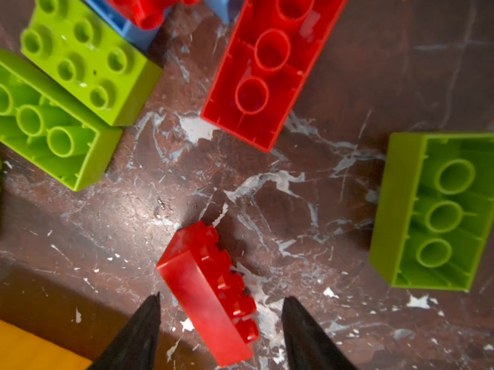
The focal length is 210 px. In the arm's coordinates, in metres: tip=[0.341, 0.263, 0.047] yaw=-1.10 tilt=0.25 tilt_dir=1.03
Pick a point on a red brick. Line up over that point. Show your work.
Red brick: pixel (208, 298)
Spot straight below the gripper: (217, 296)
Offset right in the picture ≈ -0.004 m
Offset up in the picture ≈ -0.001 m
Picture right, in the arm's axes = (cos(yaw), sin(yaw)) = (cos(-1.10), sin(-1.10)) = (0.454, -0.891)
Picture up, in the arm's axes = (-sin(yaw), cos(yaw)) = (0.891, 0.454)
Move = offset right * picture right + offset up * picture up = -0.004 * (0.454, -0.891) + (-0.001) * (0.891, 0.454) = (-0.003, 0.003) m
New position = tip + move = (0.341, 0.263) + (-0.003, 0.003) = (0.338, 0.266) m
Length of the move = sqrt((-0.003)^2 + 0.003^2) = 0.004 m
Lined up to begin with (within 0.02 m)? 0.004 < 0.02, so yes
